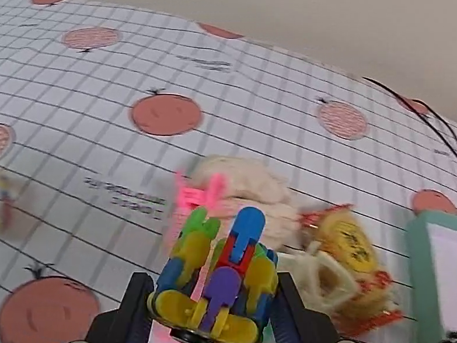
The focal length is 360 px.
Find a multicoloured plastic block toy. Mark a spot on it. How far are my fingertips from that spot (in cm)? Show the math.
Where the fingertips would meet: at (207, 284), depth: about 13.1 cm
Multicoloured plastic block toy: at (227, 318), depth: about 9.2 cm
Forward = object depth - fingertip depth = 9.2 - 13.1 = -3.9 cm
Right of the fingertips: about 0.5 cm
Down from the fingertips: about -0.1 cm
Straight-line distance = sqrt(forward^2 + right^2 + down^2) = sqrt((-3.9)^2 + 0.5^2 + (-0.1)^2) = 3.9 cm
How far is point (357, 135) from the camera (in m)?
0.37
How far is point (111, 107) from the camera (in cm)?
33.0
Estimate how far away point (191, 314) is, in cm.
9.4
